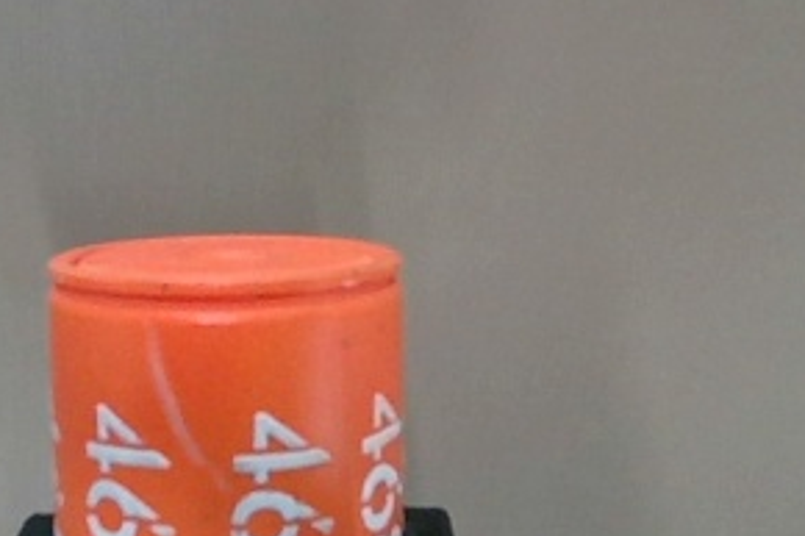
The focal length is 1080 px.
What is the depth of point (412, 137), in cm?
21.6
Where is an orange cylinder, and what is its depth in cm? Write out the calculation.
Location: (226, 370)
Edge pixels: (56, 526), (401, 526)
Size in the image = 401 - 56 = 345 px
Actual size ~ 4.1 cm
Depth = focal length * actual size / size in the image = 1080 * 4.1 / 345 = 12.8 cm
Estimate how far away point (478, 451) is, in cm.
22.2
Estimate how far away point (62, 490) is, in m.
0.127
